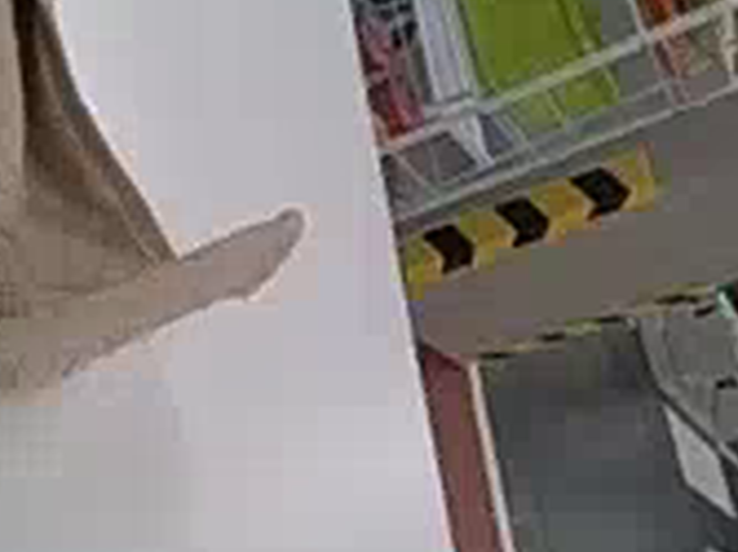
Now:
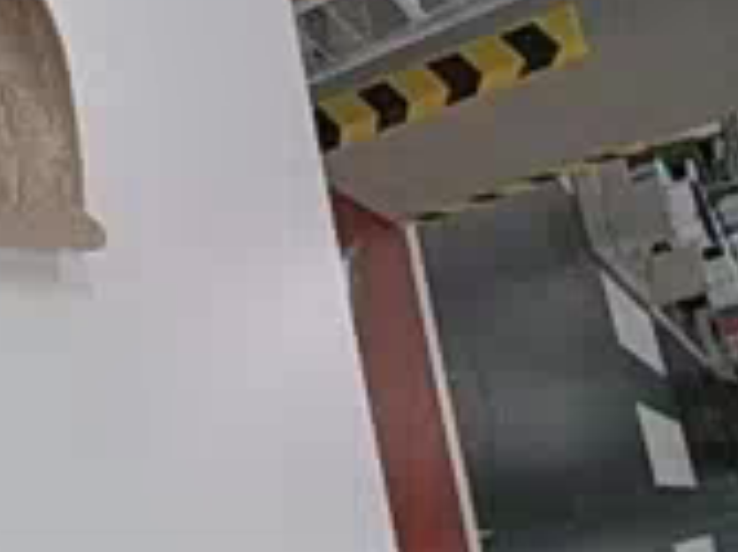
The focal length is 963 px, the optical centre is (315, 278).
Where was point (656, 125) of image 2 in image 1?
[728, 266]
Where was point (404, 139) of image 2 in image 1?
[471, 281]
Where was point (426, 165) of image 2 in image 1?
[493, 306]
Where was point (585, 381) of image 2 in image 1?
[655, 525]
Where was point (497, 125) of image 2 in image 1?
[565, 266]
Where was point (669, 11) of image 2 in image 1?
out of view
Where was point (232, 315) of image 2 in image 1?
out of view
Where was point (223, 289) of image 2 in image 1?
[324, 525]
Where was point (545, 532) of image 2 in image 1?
out of view
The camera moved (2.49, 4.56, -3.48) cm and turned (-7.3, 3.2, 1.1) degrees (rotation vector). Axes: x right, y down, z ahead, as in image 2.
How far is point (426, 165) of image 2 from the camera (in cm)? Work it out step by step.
In image 1: (493, 306)
Lens distortion: small
With the camera's turn undone = (493, 306) rotated by (7.3, -3.2, -1.1) degrees = (438, 180)
Parallax in y = 180 - 165 = 15 px
Pixels from centre = 180 - 278 = -98 px
Depth = (focal length · move down - pixels from centre · move ahead) / parallax = (963 · 4.56 - (-98) · (-3.48)) / 15 = (4391.28 - 341.04) / 15 = 4050.24 / 15 = 270.0 cm
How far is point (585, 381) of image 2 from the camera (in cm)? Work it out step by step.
In image 1: (655, 525)
Lens distortion: small
With the camera's turn undone = (655, 525) rotated by (7.3, -3.2, -1.1) degrees = (592, 389)
Parallax in y = 389 - 381 = 8 px, too small to triangulate
Depth ≈ 523.1 cm
